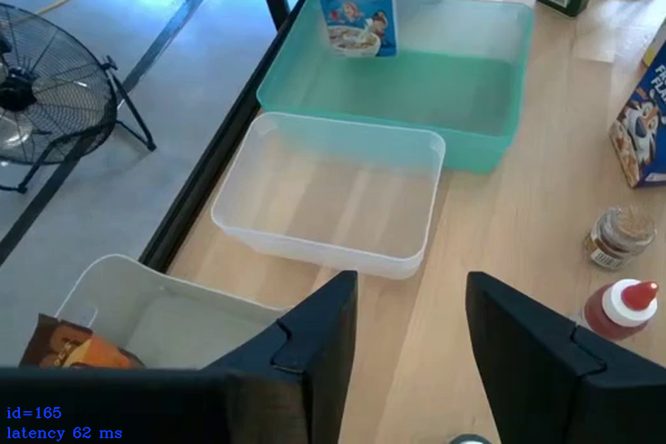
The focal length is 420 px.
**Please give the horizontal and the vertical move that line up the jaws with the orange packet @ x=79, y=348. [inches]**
left: 8.3 inches, down: 4.9 inches

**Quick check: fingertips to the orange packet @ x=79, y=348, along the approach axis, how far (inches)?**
approx. 5.3 inches

